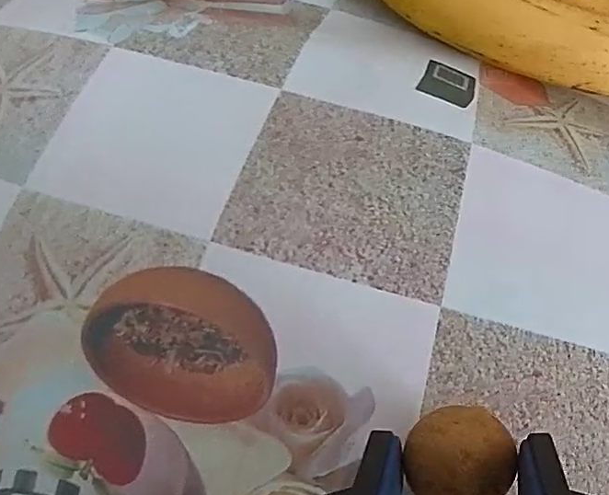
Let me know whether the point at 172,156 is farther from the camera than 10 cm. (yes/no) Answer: yes
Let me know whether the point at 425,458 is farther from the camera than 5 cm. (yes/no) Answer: yes
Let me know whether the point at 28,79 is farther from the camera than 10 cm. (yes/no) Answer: yes
